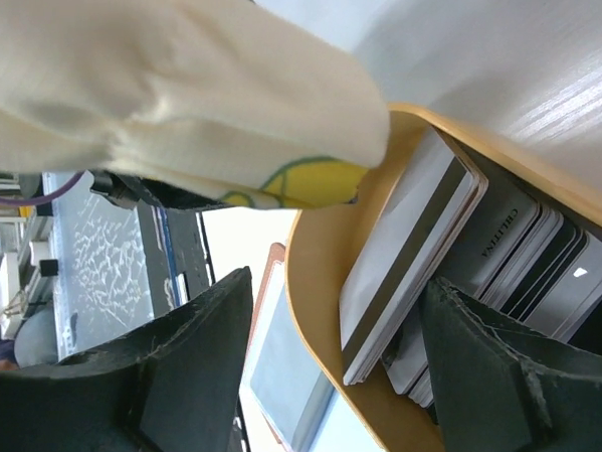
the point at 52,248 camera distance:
80.0 centimetres.
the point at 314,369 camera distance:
22.5 centimetres.
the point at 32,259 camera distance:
83.4 centimetres.
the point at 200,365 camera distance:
9.3 centimetres.
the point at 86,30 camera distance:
6.5 centimetres.
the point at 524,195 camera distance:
12.0 centimetres.
